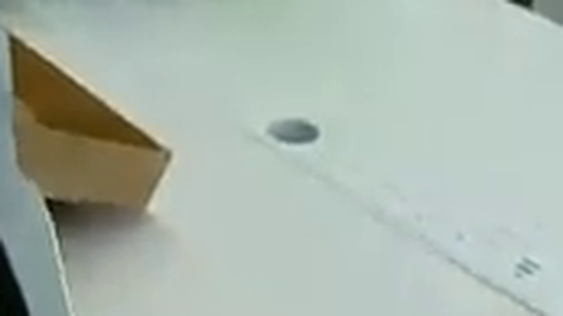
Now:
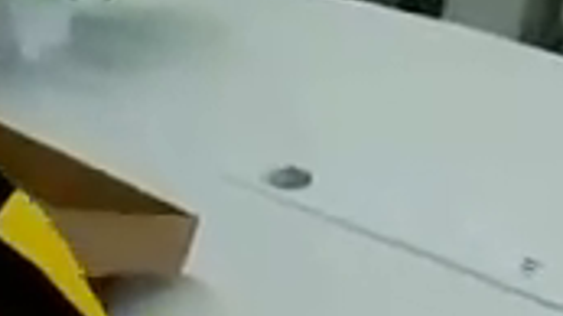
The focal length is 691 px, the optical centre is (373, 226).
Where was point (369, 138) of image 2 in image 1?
[395, 106]
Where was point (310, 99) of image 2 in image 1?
[346, 57]
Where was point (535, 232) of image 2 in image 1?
[547, 234]
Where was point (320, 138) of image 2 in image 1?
[344, 98]
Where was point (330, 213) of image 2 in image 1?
[325, 174]
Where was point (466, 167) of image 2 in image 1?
[491, 153]
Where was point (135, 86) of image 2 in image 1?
[170, 18]
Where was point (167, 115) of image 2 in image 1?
[193, 51]
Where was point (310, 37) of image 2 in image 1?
out of view
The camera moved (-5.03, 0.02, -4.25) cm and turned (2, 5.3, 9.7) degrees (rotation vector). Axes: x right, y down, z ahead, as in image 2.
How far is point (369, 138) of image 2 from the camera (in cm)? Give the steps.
Match in image 1: (395, 106)
Lens distortion: small
With the camera's turn undone = (395, 106) rotated by (-2, -5.3, -9.7) degrees = (313, 134)
Shift in x = 313 - 369 = -56 px
Pixels from centre = 313 - 373 = -60 px
Depth = (focal length * move right - pixels from centre * move ahead) / shift = (691 * (-5.03) - (-60) * (-4.25)) / (-56) = (-3475.73 - 255) / (-56) = -3730.73 / (-56) = 66.6 cm
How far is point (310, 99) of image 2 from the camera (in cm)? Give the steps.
Match in image 1: (346, 57)
Lens distortion: small
With the camera's turn undone = (346, 57) rotated by (-2, -5.3, -9.7) degrees = (256, 93)
Shift in x = 256 - 310 = -54 px
Pixels from centre = 256 - 373 = -117 px
Depth = (focal length * move right - pixels from centre * move ahead) / shift = (691 * (-5.03) - (-117) * (-4.25)) / (-54) = (-3475.73 - 497.25) / (-54) = -3972.98 / (-54) = 73.6 cm
